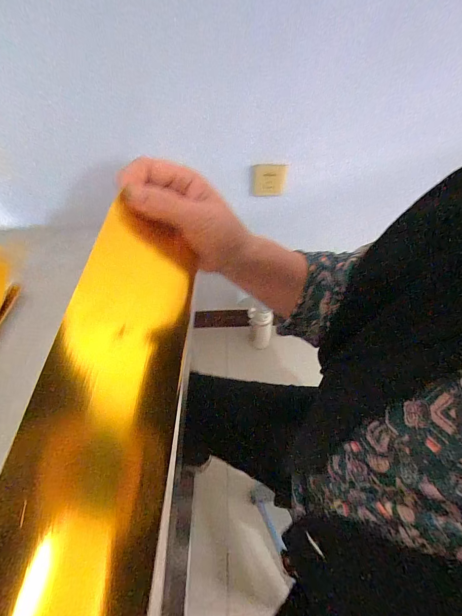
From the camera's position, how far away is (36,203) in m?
0.798

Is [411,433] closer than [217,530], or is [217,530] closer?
[411,433]

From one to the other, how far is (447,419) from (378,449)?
58mm

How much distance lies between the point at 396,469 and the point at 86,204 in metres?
0.887

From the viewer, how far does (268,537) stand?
0.901 meters

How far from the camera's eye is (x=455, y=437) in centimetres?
18.5

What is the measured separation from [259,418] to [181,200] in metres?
0.415

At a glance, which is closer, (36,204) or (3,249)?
(3,249)

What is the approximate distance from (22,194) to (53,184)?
0.087m

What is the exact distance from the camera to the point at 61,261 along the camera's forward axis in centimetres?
52.9

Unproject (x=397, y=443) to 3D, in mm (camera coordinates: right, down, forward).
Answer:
(118, 97, 215)

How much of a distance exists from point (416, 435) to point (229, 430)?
1.223 feet

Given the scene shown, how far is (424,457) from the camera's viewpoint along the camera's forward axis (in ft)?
0.641

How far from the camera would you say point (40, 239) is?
0.576m

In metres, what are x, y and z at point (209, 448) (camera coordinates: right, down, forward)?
(-0.038, 0.246, 0.531)

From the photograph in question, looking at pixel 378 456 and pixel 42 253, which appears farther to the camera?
pixel 42 253

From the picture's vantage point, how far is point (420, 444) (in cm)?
20.1

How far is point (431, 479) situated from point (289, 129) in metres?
0.627

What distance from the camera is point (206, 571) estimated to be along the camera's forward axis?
814 millimetres

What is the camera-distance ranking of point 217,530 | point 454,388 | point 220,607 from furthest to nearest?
point 217,530, point 220,607, point 454,388

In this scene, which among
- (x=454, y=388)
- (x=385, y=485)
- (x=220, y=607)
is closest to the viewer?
(x=454, y=388)

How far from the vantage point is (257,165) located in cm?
74.6

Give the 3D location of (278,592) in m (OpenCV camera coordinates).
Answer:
(0.130, 0.774, 0.825)
